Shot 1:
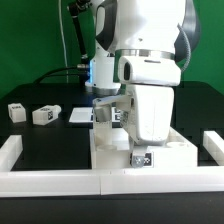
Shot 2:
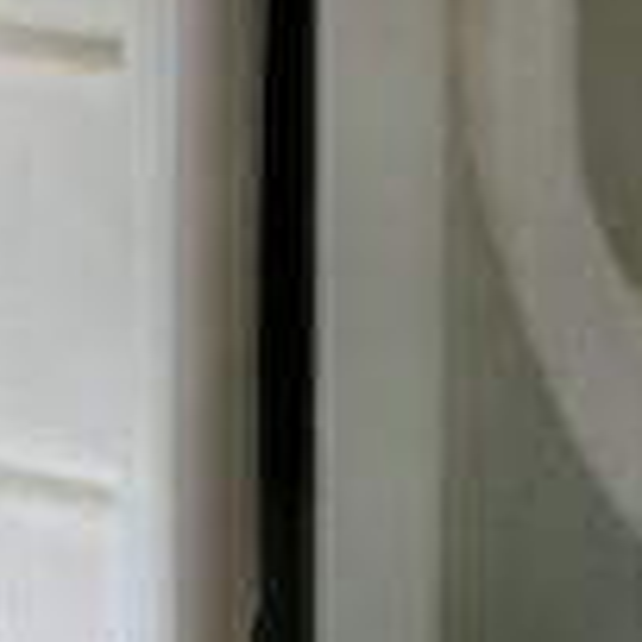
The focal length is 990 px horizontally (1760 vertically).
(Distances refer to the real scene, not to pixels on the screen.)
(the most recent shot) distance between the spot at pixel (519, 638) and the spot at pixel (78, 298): 4.0 cm.
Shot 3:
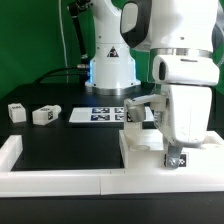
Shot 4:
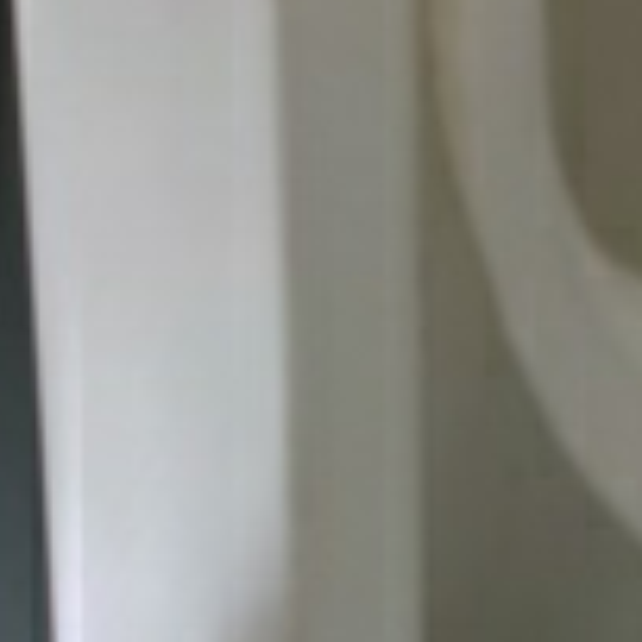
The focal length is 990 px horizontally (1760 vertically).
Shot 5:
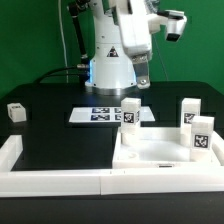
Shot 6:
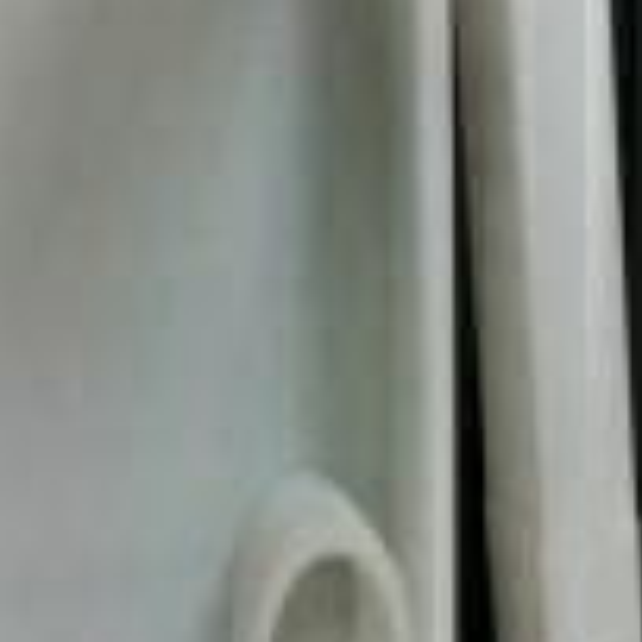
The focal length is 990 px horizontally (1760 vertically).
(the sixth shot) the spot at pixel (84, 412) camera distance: 20.4 cm.
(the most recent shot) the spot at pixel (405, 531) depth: 20.7 cm.
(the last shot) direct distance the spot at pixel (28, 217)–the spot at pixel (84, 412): 2.5 cm.
